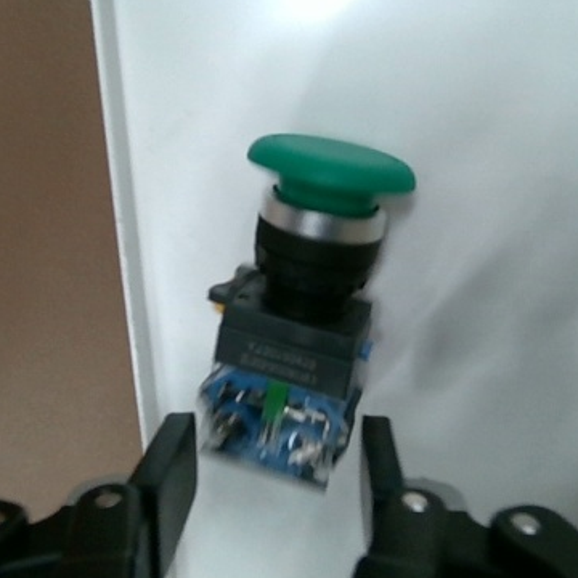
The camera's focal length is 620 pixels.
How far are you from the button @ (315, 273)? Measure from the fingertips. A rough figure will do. I estimate 5 centimetres.
